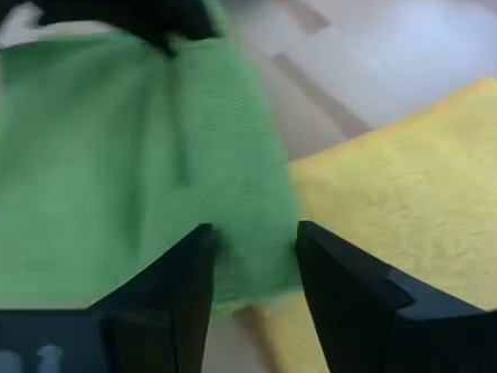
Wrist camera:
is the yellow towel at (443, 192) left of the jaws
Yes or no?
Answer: No.
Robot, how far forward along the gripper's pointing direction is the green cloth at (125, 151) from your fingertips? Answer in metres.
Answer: 0.066 metres.
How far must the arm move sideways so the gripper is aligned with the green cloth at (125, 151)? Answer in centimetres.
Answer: Left 5.4 centimetres.
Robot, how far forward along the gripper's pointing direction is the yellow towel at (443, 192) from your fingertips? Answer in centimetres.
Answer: 3.9 centimetres.
